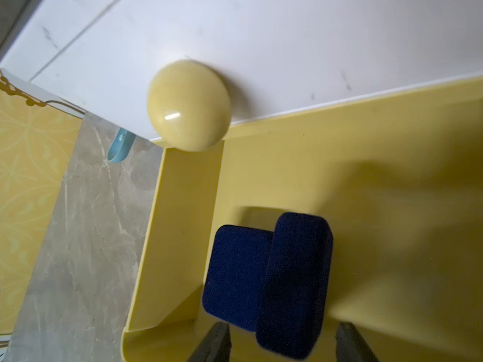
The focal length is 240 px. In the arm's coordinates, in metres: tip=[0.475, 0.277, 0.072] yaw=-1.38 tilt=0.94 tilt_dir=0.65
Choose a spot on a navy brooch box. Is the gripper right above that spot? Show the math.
Navy brooch box: pixel (236, 272)
Spot straight below the gripper: (316, 326)
Error right in the picture ≈ -0.054 m
Error up in the picture ≈ 0.026 m
Picture right, in the arm's axes = (cos(yaw), sin(yaw)) = (cos(-1.38), sin(-1.38)) = (0.190, -0.982)
Picture up, in the arm's axes = (-sin(yaw), cos(yaw)) = (0.982, 0.190)
Move = error right * picture right + error up * picture up = -0.054 * (0.190, -0.982) + 0.026 * (0.982, 0.190) = (0.015, 0.058) m
Goal = tip + move = (0.475, 0.277) + (0.015, 0.058) = (0.490, 0.335) m
Length of the move = sqrt(0.015^2 + 0.058^2) = 0.060 m
Lined up (within 0.02 m)? 0.060 >= 0.02, so no
